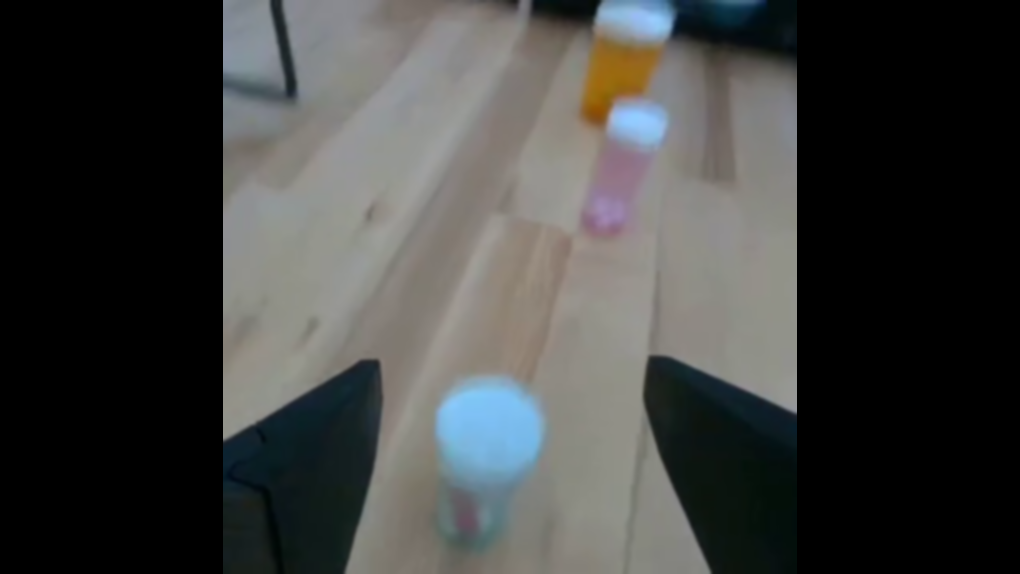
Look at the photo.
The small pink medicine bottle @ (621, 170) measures 2.3 cm across.
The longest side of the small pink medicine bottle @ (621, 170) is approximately 6.9 cm.
